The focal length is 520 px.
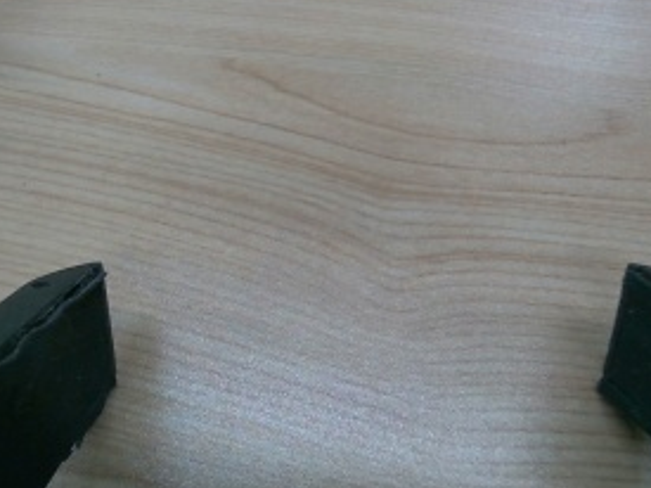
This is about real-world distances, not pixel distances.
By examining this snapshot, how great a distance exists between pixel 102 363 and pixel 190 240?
0.035 metres

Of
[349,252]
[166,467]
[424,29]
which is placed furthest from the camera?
[424,29]

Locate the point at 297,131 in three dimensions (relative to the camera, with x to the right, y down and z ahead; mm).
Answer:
(-7, -27, 124)

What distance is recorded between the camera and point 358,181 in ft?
0.386

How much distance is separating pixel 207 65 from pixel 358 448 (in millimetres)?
101

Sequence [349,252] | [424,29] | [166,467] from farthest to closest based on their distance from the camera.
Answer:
[424,29] > [349,252] > [166,467]

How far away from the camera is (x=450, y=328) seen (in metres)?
0.102

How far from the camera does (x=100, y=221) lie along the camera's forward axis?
112mm

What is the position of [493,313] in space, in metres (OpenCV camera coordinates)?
(0.034, 0.014, 0.103)

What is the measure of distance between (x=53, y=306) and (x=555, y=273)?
94mm

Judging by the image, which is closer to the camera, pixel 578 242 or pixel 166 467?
pixel 166 467

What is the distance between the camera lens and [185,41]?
138mm

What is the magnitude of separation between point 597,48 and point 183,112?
0.109m

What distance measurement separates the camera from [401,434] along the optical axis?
93mm

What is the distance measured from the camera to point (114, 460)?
0.090 meters

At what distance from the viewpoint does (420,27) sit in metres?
0.141

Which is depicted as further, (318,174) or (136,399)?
(318,174)

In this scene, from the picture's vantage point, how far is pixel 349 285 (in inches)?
4.17

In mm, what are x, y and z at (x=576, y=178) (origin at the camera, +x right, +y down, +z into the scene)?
(57, -15, 119)

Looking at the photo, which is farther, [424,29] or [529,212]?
[424,29]

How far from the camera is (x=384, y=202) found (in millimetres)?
115

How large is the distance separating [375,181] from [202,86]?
5.1 cm
